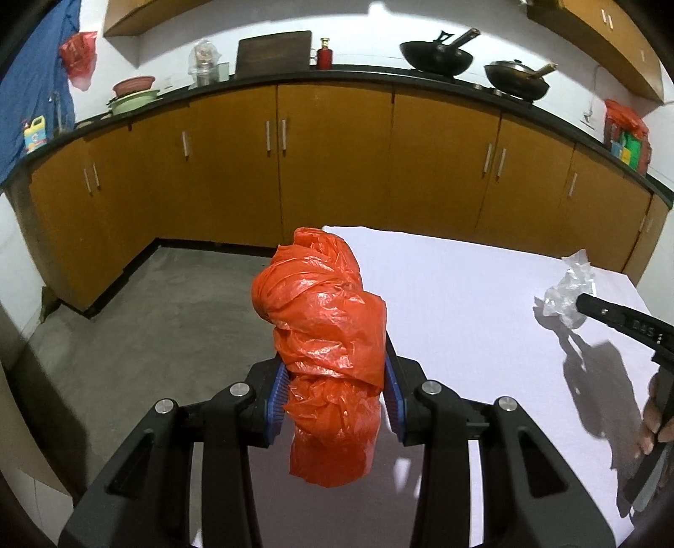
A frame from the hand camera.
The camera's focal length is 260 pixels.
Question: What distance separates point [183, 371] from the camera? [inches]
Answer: approximately 27.2 in

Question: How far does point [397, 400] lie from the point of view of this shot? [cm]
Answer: approximately 7.4 cm

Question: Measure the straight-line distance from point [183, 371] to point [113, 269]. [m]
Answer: approximately 0.668 m

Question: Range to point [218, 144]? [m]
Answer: approximately 0.819 m

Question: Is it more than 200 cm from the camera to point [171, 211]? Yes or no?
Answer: no

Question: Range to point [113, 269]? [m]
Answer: approximately 0.881 m

